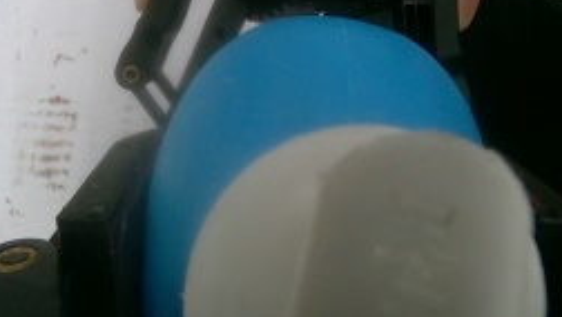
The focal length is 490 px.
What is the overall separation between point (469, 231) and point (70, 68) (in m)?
0.37

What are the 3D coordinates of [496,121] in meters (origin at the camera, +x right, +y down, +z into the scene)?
(0.219, -0.038, 0.506)

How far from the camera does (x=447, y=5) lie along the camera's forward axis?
0.439 ft

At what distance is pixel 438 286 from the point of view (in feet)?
0.18

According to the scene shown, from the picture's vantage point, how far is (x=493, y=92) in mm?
502

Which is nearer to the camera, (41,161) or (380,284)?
(380,284)

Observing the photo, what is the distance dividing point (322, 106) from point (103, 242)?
0.04 meters

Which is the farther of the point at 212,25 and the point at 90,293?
the point at 212,25

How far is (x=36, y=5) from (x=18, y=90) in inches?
2.69

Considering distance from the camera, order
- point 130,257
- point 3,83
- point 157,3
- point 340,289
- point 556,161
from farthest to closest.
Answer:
point 556,161 → point 3,83 → point 157,3 → point 130,257 → point 340,289

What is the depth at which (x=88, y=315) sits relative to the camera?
0.07m

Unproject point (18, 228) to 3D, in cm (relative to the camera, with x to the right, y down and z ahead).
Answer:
(-20.1, 5.4, 36.2)

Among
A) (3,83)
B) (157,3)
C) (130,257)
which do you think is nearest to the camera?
(130,257)

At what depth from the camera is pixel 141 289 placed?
0.08 metres

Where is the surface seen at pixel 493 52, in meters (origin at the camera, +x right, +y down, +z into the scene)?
(0.215, -0.108, 0.498)

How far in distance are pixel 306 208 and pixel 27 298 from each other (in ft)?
0.12

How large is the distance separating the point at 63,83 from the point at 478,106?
1.301ft

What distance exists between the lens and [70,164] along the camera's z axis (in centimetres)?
36.6

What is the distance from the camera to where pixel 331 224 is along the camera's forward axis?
5.6 cm

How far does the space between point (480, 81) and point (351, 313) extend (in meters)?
0.50

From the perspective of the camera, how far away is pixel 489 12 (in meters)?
0.50

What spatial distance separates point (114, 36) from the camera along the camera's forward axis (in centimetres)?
37.0

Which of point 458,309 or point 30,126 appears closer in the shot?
point 458,309
